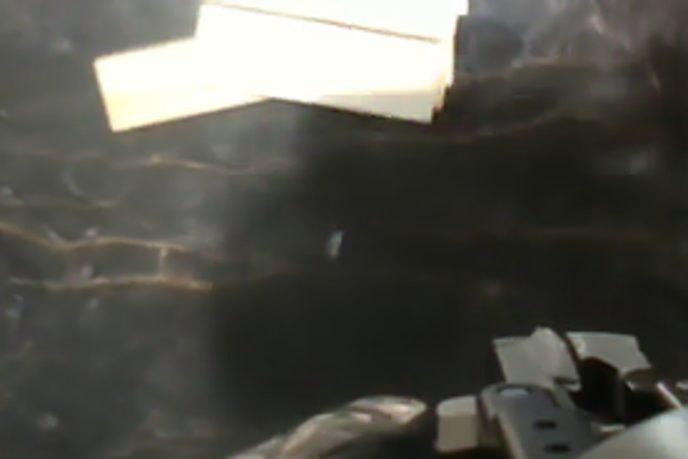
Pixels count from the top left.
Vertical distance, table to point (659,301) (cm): 0.0
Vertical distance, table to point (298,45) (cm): 6.9
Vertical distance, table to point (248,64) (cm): 6.9
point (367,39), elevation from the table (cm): 7.0
